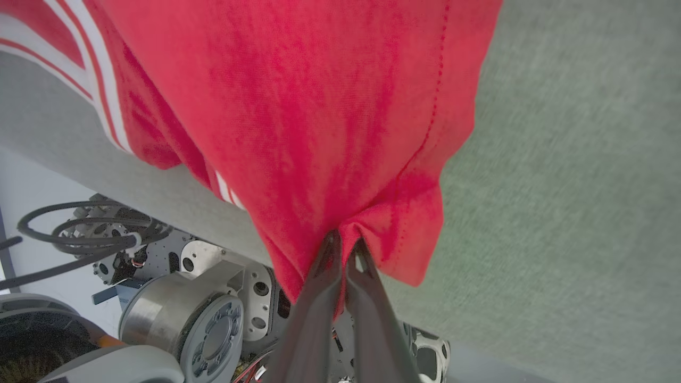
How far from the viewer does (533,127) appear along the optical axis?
88mm

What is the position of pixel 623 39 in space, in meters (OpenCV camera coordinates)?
(0.085, -0.045, 0.073)

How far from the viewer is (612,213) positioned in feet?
0.29

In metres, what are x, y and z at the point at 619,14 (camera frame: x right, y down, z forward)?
(0.082, -0.052, 0.071)

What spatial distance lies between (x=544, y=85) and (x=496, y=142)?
22mm

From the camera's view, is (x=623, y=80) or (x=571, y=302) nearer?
(x=623, y=80)

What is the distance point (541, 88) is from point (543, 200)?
4.0 centimetres

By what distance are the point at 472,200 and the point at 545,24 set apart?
6.1 cm

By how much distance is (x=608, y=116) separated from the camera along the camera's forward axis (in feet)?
0.26

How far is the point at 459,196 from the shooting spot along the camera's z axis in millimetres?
103

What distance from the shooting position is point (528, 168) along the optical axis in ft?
0.30

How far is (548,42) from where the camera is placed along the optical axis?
0.257 ft

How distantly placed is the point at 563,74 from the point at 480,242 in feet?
0.21

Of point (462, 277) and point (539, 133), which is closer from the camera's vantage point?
point (539, 133)

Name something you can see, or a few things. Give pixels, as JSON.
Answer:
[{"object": "garment", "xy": [319, 106]}]

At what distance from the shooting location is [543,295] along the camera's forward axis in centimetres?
10.7

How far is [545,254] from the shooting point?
0.334 ft
